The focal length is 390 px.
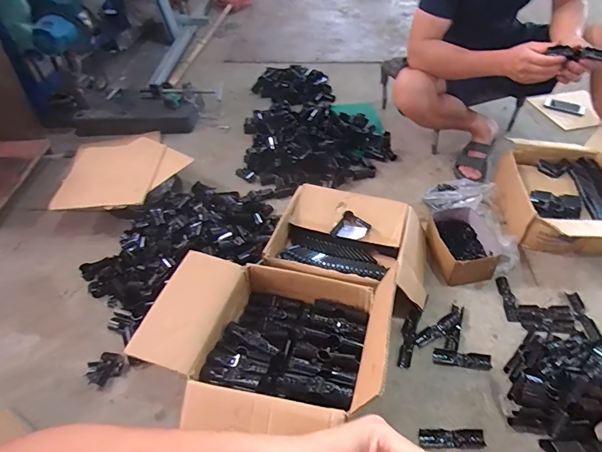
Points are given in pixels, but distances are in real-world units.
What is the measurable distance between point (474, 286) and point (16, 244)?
1.305 m

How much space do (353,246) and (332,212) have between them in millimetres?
128

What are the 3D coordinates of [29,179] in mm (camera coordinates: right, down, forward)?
(-880, -152, 1351)

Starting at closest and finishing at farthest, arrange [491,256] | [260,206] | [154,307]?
[154,307] < [491,256] < [260,206]

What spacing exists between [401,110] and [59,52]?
3.881 ft

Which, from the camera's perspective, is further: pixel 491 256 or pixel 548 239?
pixel 548 239

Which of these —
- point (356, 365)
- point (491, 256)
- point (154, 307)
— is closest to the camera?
point (356, 365)

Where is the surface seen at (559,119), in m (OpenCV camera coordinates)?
(1.072, -0.440, 1.519)

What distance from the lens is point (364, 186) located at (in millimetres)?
1333

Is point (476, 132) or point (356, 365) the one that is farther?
point (476, 132)

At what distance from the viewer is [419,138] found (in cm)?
150.8

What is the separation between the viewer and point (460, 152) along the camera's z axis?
1.371 meters

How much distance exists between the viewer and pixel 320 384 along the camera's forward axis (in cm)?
72.2

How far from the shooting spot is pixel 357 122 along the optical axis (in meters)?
1.445

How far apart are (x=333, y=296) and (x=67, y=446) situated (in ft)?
2.139

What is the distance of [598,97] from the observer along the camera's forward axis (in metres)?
1.065

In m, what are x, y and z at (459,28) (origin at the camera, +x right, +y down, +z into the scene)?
(0.491, -0.608, 1.160)

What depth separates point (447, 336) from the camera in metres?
0.901

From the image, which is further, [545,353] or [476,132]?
[476,132]

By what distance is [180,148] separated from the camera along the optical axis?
1.511 meters

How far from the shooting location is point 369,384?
622mm

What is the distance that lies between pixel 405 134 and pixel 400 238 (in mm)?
717

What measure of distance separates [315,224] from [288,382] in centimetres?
48.6
